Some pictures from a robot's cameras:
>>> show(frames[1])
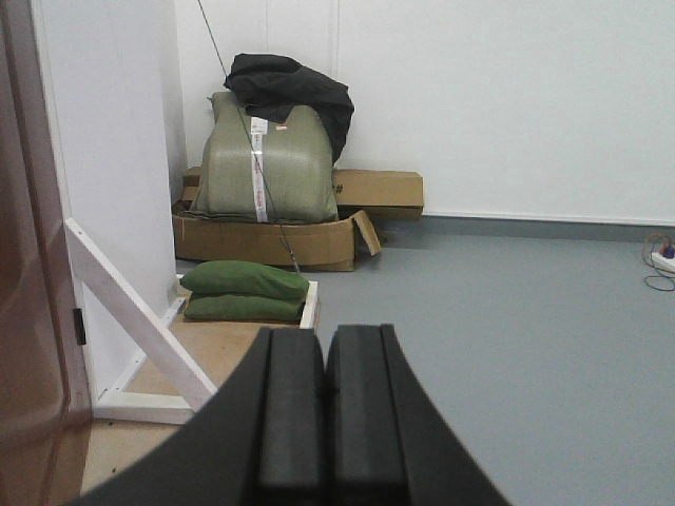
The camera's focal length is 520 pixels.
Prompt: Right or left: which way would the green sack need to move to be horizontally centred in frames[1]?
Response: right

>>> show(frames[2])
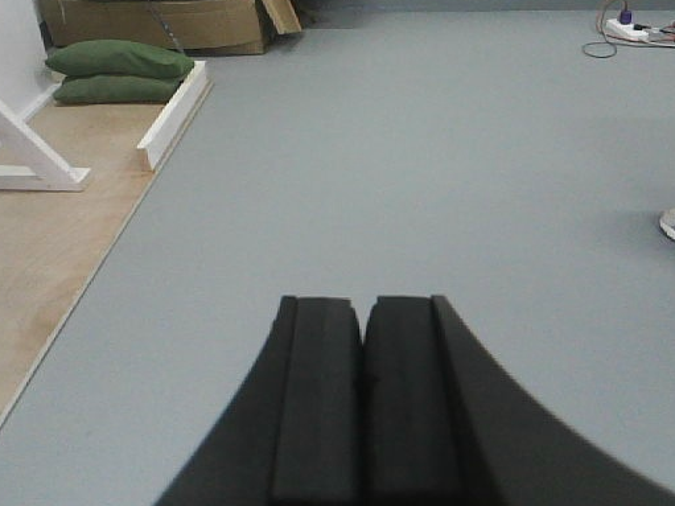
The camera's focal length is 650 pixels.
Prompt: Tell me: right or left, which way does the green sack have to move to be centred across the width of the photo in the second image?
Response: right

